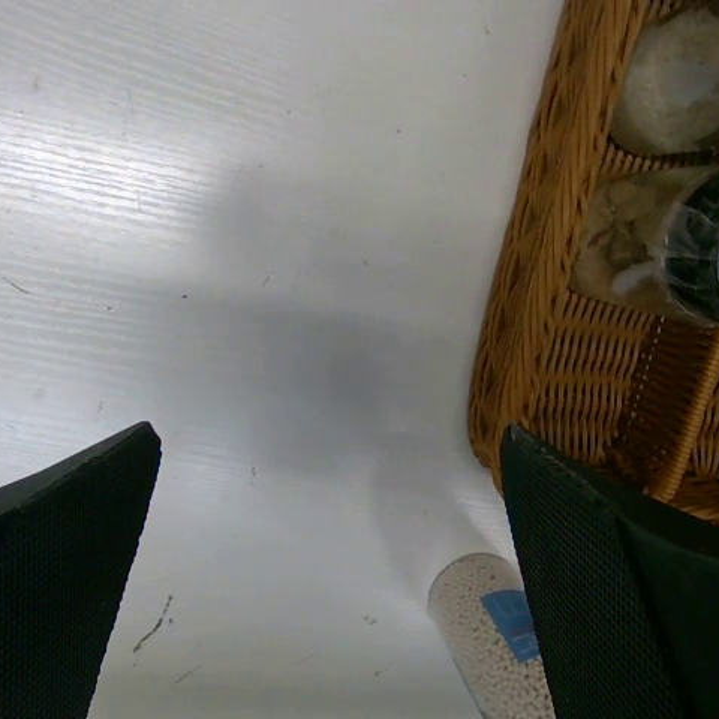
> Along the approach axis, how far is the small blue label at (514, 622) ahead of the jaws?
About 7 mm.
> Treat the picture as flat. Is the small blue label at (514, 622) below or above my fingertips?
Below.
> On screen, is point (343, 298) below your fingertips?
No.
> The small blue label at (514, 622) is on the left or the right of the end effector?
Right.
